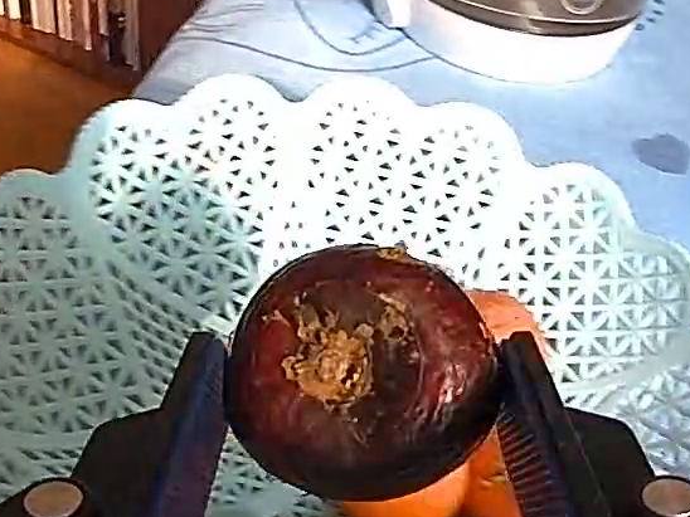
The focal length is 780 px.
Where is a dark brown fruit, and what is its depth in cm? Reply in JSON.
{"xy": [360, 383], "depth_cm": 10.9}
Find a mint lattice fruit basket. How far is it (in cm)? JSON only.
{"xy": [73, 298], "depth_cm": 20.3}
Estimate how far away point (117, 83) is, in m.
1.754
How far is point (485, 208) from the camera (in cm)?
25.2
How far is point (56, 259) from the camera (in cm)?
20.0
